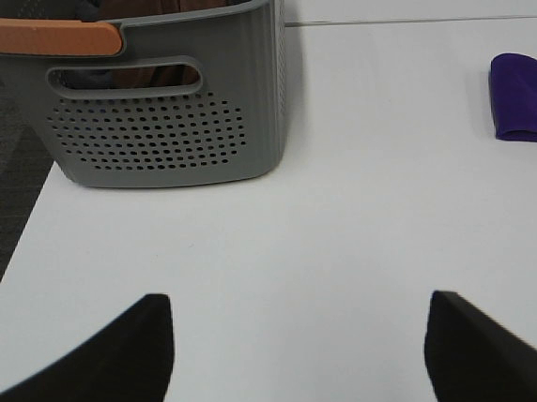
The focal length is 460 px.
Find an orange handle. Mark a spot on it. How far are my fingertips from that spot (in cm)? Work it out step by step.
Where the fingertips would meet: pixel (298, 325), depth ~ 12.1 cm
Orange handle: pixel (57, 38), depth ~ 32.4 cm
Ahead = object depth - fingertip depth = 32.4 - 12.1 = 20.3 cm
Right of the fingertips ~ -16.7 cm
Down from the fingertips ~ -14.6 cm
Distance = sqrt(ahead**2 + right**2 + down**2) = sqrt(20.3**2 + (-16.7)**2 + (-14.6)**2) = 30.1 cm
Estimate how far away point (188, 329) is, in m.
0.379
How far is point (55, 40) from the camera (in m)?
0.325
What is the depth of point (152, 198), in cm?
47.1
